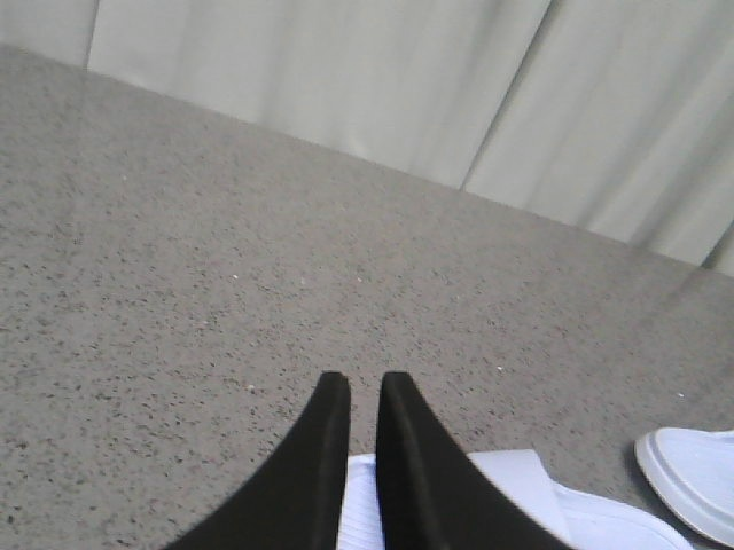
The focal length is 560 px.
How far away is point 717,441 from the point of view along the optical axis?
0.415 metres

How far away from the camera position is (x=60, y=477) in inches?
9.58

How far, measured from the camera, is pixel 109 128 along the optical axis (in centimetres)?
48.9

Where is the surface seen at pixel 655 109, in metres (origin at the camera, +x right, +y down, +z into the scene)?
(0.343, -0.170, 0.680)

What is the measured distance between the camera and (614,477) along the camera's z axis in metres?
0.377

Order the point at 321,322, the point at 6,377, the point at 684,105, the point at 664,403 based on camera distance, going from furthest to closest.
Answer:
the point at 684,105 → the point at 664,403 → the point at 321,322 → the point at 6,377

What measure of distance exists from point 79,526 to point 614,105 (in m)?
0.665

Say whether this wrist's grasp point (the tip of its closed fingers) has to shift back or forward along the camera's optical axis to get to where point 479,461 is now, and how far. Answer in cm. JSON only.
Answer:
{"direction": "forward", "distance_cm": 17.1}

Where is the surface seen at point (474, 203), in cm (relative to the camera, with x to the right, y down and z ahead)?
(12.6, -5.8, 67.0)

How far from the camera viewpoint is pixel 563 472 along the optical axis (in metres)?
0.362

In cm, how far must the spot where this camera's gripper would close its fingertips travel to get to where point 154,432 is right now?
19.8

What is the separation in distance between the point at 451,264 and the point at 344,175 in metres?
0.153

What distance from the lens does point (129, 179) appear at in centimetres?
43.9

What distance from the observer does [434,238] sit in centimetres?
55.6

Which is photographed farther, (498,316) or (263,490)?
(498,316)

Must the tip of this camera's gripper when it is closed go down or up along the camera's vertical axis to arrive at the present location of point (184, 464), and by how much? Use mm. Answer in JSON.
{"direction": "down", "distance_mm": 67}

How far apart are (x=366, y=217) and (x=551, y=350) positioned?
20.3 centimetres

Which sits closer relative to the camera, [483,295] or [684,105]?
[483,295]

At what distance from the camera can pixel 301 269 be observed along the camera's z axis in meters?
0.429

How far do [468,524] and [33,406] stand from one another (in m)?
0.261

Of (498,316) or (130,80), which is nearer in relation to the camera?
(498,316)

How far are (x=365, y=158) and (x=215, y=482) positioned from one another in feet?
1.481

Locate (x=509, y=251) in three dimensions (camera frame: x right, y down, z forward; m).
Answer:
(0.150, -0.001, 0.598)

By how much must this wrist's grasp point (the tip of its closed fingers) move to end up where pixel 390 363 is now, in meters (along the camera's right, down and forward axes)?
(0.016, 0.042, 0.265)

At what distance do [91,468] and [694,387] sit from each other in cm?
49.3

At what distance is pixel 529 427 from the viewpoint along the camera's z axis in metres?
0.384

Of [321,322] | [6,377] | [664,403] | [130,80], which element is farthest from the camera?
[130,80]
